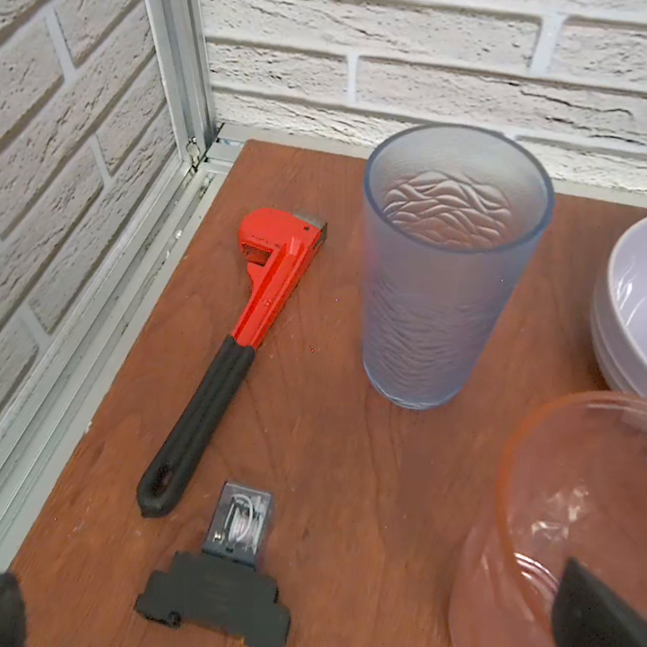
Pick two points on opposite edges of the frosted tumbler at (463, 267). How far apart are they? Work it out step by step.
Physical span ≈ 6.9 cm
Edges: (366, 266), (523, 268)
Span in pixels = √((523 - 366)² + (268 - 266)²) = 157 px
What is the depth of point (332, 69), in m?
0.48
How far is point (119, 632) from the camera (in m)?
0.26
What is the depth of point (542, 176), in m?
0.24
